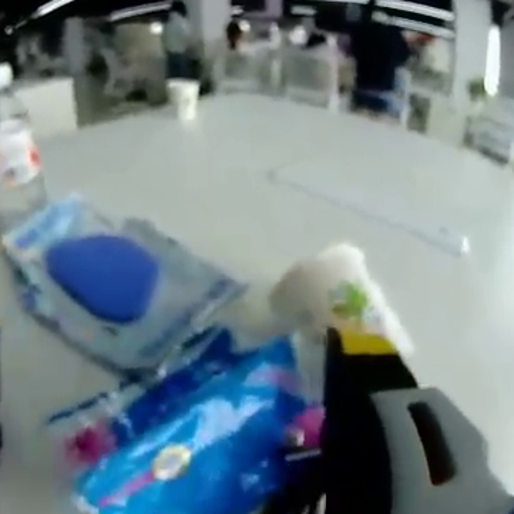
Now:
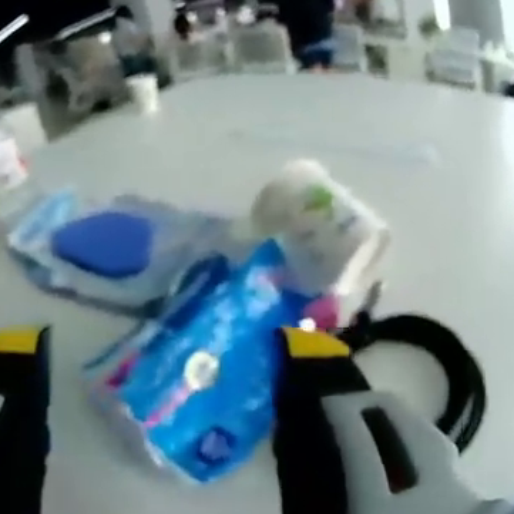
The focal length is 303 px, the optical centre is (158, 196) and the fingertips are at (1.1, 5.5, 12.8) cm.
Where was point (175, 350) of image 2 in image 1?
[150, 437]
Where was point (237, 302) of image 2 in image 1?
[231, 397]
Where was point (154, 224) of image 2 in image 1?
[162, 266]
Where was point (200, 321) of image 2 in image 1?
[186, 409]
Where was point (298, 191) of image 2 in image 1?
[330, 286]
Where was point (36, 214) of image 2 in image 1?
[35, 221]
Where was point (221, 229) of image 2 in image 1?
[232, 295]
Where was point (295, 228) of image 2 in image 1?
[315, 328]
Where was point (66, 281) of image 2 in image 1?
[52, 309]
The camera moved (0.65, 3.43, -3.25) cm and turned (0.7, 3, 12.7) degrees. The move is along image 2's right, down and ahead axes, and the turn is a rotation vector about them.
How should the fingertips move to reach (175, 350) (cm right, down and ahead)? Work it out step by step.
Same point in image 1: (150, 437)
Lens distortion: too large to triangulate
Estimated depth ~ 13.3 cm
Right of the camera ~ 0.8 cm
Down from the camera ~ 7.5 cm
From the fingertips = (right, down, depth) - fingertips = (0.8, 7.5, 13.3) - (1.1, 5.5, 12.8) = (-0.3, 2.0, 0.5) cm
Between the fingers? no
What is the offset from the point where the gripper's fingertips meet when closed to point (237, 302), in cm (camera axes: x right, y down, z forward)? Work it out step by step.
Same point in image 1: (231, 397)
Lens distortion: too large to triangulate
Estimated depth ~ 15.6 cm
Right of the camera ~ 4.4 cm
Down from the camera ~ 5.9 cm
From the fingertips = (right, down, depth) - fingertips = (4.4, 5.9, 15.6) - (1.1, 5.5, 12.8) = (3.3, 0.4, 2.8) cm
Between the fingers? no
